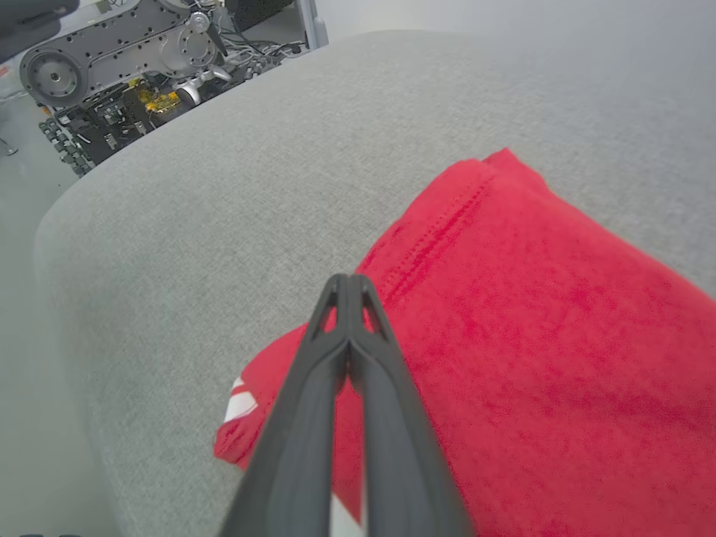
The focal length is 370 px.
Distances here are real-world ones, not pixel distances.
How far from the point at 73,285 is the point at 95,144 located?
72.8cm

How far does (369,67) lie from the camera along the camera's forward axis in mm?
364

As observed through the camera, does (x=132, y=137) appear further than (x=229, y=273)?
Yes

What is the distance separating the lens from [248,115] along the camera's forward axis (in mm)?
329

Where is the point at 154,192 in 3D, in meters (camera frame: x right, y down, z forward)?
(-0.155, -0.058, 0.271)

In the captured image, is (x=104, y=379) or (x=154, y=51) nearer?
(x=104, y=379)

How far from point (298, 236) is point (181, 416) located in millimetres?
107

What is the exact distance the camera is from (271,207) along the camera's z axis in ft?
0.75

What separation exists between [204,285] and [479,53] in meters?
0.33

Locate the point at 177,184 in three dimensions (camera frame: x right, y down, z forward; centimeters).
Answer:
(-13.7, -6.4, 27.1)

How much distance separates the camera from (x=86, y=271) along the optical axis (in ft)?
0.77

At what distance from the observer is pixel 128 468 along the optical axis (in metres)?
0.15

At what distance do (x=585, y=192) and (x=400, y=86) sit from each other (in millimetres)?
190

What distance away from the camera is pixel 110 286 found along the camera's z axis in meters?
0.22

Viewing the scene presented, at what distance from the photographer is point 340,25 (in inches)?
37.76

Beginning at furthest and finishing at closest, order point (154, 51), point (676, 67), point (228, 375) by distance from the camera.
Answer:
1. point (154, 51)
2. point (676, 67)
3. point (228, 375)

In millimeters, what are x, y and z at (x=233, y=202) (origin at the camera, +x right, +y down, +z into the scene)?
(-83, -44, 241)

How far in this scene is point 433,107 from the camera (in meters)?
0.28

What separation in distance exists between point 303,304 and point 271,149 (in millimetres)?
152

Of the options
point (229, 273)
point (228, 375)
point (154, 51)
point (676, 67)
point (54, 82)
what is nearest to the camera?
point (228, 375)

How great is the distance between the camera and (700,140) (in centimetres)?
20.7

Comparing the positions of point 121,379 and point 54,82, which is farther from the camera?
point 54,82

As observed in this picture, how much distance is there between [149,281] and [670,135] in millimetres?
323
